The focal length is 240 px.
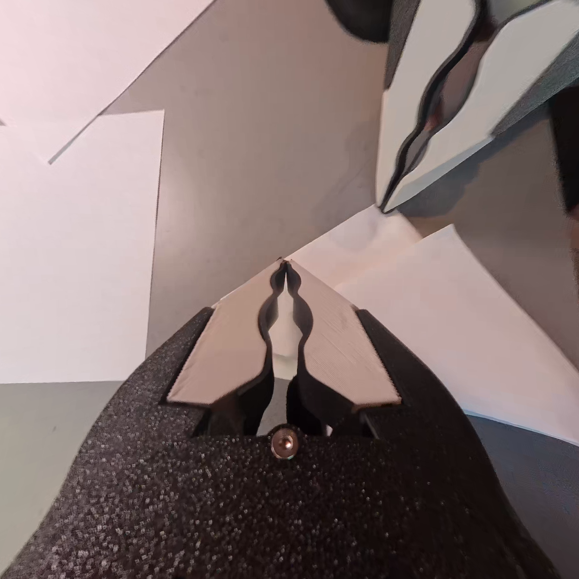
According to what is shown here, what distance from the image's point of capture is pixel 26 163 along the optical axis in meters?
0.21

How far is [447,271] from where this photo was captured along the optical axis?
16.2 cm

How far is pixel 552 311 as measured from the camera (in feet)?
0.51

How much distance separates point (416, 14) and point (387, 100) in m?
0.03

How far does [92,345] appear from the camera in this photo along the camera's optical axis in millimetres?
175

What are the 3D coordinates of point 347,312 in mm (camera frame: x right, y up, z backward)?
(23, -9, -96)

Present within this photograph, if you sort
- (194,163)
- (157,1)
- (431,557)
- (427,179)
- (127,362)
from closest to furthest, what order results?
(431,557)
(427,179)
(127,362)
(194,163)
(157,1)

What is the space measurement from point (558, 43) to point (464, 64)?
13.1 cm

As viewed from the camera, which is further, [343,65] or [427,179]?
[343,65]

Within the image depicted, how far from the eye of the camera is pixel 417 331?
15.4cm

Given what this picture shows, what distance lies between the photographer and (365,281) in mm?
167

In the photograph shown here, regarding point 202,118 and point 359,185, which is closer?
point 359,185

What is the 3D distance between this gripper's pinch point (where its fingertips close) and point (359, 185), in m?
0.09

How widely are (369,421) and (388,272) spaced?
0.12 meters

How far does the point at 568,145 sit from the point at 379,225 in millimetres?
237

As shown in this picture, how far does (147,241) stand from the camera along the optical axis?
0.19m

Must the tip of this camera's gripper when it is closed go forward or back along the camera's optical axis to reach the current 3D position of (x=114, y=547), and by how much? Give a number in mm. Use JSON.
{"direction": "back", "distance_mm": 114}

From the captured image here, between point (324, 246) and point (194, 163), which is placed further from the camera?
point (194, 163)

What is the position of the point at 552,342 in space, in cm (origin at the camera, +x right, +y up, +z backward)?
(16.8, -3.4, -15.5)

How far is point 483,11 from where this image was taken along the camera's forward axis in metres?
0.12

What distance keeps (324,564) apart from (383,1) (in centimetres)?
30.9

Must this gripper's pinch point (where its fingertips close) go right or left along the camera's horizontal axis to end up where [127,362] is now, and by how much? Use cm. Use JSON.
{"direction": "left", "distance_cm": 11.4}

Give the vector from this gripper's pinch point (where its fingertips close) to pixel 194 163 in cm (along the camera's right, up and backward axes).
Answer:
(-7.6, 8.7, -4.2)

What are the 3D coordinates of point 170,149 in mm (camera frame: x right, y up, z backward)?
(-98, 115, -199)

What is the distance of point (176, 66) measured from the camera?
0.698 feet

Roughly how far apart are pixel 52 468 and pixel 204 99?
0.968 feet

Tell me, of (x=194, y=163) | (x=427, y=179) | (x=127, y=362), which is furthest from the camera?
(x=194, y=163)
